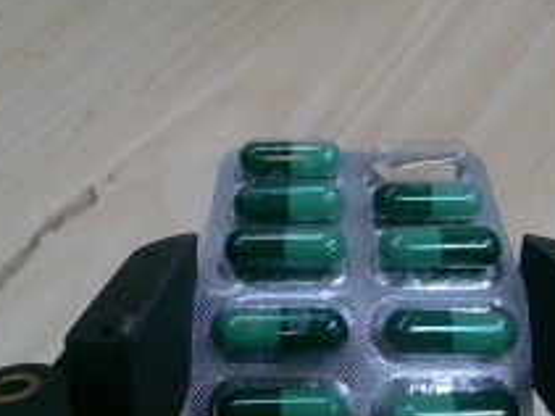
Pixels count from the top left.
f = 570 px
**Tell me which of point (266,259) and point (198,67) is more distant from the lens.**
Point (198,67).

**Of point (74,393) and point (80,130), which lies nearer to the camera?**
Point (74,393).

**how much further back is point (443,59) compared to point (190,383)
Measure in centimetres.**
11.2 cm.

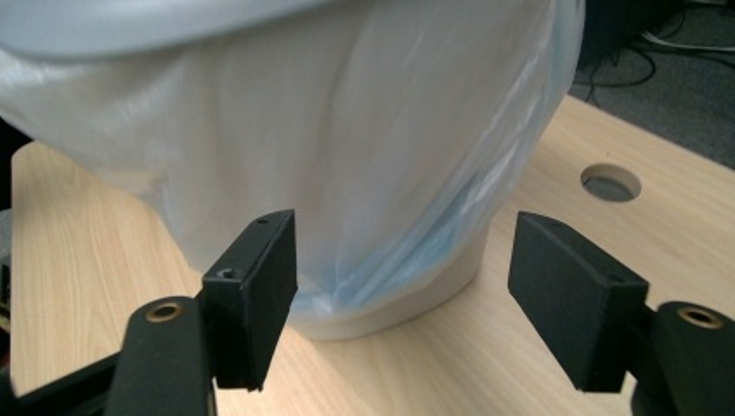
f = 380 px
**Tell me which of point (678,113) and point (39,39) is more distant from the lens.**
Point (678,113).

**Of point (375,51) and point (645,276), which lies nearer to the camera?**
Point (375,51).

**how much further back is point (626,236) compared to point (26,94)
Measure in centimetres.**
20.2 cm.

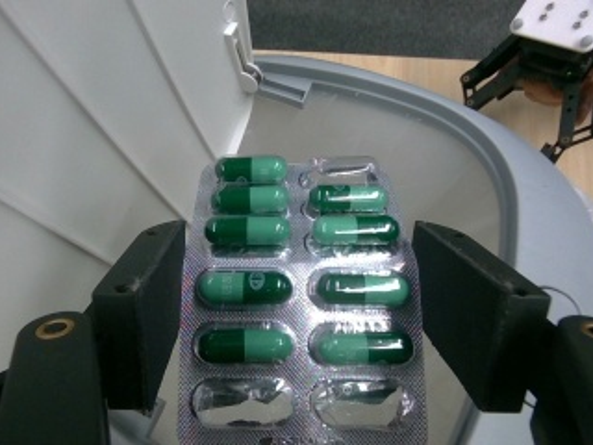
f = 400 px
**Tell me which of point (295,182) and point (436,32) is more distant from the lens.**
Point (436,32).

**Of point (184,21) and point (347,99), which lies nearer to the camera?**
Point (184,21).

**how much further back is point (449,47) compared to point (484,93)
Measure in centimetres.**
94.4 cm.

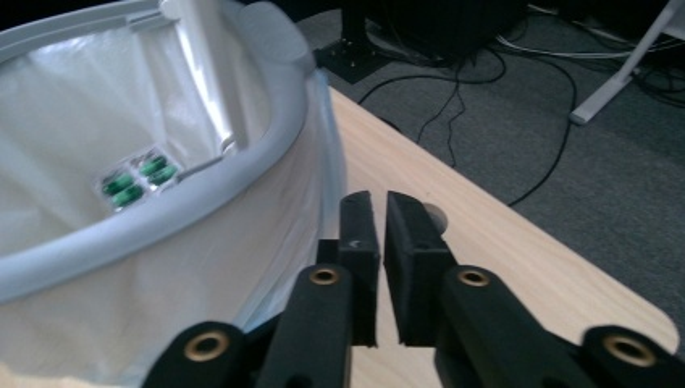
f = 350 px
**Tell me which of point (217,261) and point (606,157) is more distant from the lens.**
Point (606,157).

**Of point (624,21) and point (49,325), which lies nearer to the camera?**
Point (49,325).

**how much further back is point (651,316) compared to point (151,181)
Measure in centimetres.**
9.1 cm.

